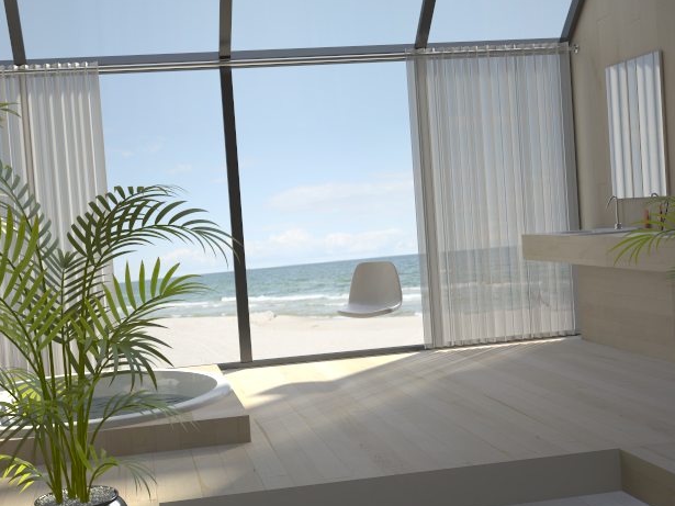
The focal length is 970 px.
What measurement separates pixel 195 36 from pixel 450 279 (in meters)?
11.0

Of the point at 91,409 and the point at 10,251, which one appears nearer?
the point at 91,409

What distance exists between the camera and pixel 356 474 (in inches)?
149

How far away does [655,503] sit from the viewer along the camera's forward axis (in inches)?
146

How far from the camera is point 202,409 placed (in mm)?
4622

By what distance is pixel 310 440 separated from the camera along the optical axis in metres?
4.40

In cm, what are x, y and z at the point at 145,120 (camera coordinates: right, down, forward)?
(-328, -227, 1648)

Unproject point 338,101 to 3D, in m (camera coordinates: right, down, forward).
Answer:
(0.01, -2.64, 16.94)

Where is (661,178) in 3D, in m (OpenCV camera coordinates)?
(1.96, -0.45, 5.97)

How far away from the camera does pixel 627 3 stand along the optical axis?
6.25 metres

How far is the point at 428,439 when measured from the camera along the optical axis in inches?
169

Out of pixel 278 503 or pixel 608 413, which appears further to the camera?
pixel 608 413

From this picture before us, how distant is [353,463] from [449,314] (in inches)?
117

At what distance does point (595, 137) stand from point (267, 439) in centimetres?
354

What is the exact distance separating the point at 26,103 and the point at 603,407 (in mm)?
3948

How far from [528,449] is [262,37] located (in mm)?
13732

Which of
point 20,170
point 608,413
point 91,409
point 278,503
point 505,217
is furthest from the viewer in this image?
point 505,217

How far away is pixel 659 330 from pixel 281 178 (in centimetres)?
1152

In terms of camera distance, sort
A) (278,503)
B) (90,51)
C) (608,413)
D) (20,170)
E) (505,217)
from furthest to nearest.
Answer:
(90,51)
(505,217)
(20,170)
(608,413)
(278,503)

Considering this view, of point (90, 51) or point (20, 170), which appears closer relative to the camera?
point (20, 170)

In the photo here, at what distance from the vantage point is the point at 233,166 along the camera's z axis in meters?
6.57

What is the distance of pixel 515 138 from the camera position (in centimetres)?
689

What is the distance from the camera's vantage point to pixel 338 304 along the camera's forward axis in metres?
17.1
